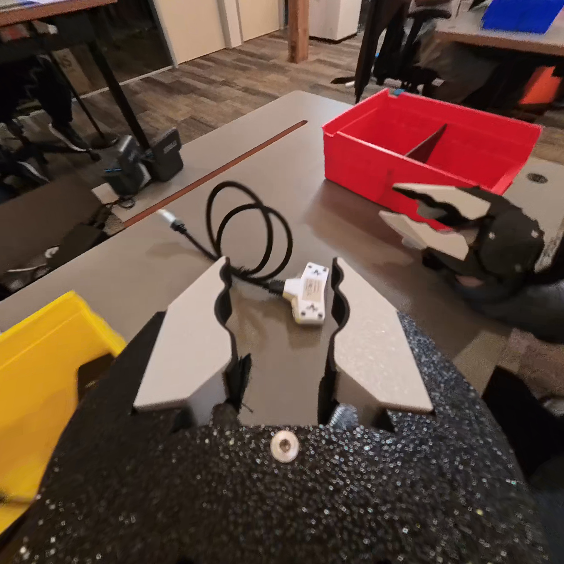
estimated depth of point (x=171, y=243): 0.422 m
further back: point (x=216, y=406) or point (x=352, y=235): point (x=352, y=235)
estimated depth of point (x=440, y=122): 0.456 m
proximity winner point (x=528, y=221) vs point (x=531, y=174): point (x=528, y=221)
